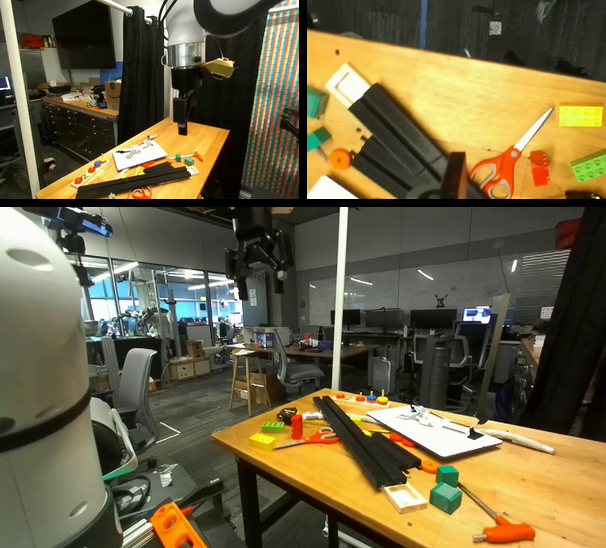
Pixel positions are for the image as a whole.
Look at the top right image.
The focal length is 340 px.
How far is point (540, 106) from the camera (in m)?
0.54
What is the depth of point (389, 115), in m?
0.53
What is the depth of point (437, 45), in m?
1.41
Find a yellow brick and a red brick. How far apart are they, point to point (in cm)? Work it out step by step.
Yellow brick: at (580, 116), depth ≈ 51.5 cm
Red brick: at (538, 168), depth ≈ 52.6 cm
Difference in the image plane ≈ 10.1 cm
Depth difference = 52.6 − 51.5 = 1.1 cm
Distance = √(difference in the image plane² + depth difference²) = √(10.1² + 1.1²) = 10.2 cm
